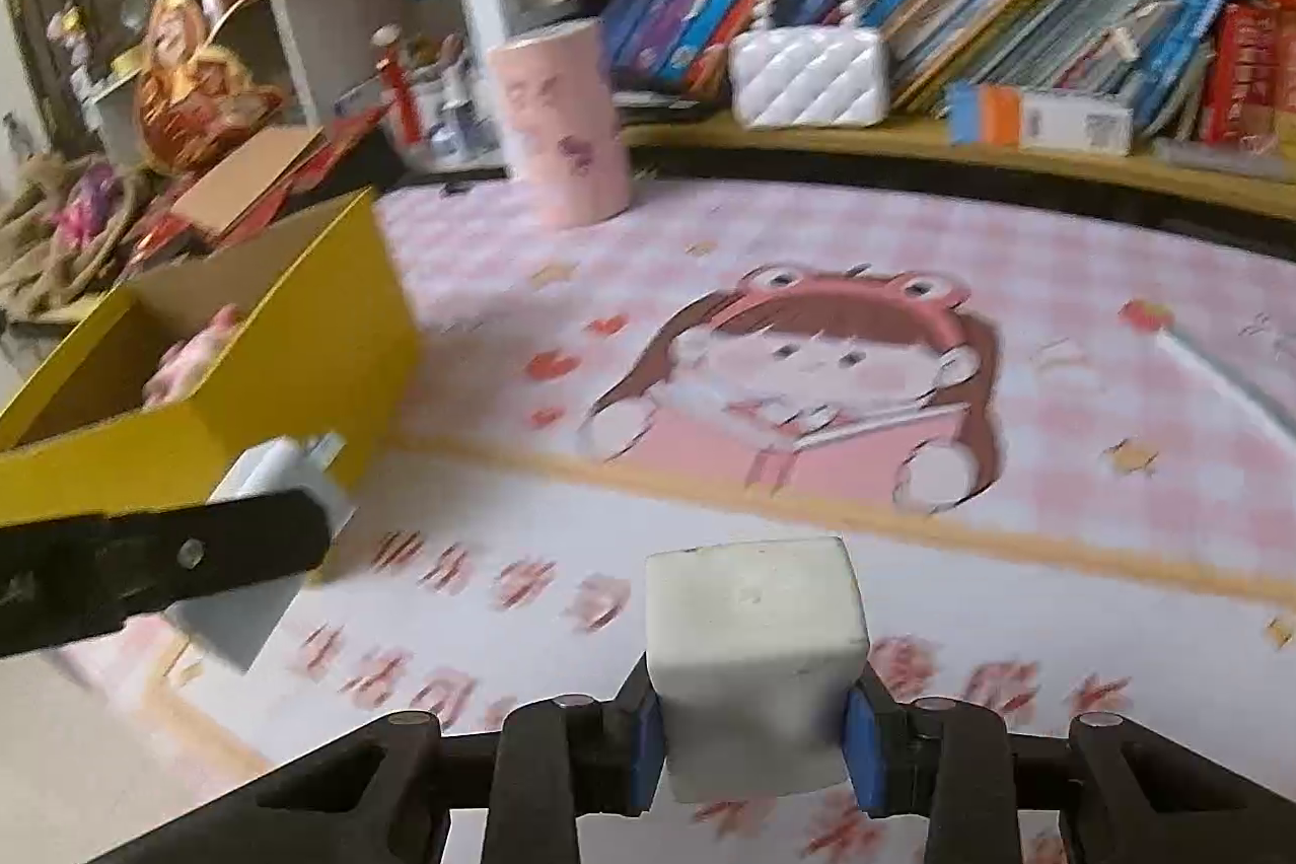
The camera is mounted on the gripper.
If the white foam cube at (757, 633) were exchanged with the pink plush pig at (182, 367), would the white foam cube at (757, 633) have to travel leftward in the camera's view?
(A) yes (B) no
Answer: A
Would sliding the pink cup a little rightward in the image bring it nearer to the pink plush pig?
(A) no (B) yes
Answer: A
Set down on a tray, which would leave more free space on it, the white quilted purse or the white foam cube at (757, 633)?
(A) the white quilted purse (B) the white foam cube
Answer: B
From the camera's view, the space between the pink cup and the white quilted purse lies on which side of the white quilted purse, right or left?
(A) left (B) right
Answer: A
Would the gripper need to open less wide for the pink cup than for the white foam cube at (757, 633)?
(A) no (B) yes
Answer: A
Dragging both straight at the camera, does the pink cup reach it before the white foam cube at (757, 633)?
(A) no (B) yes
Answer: A
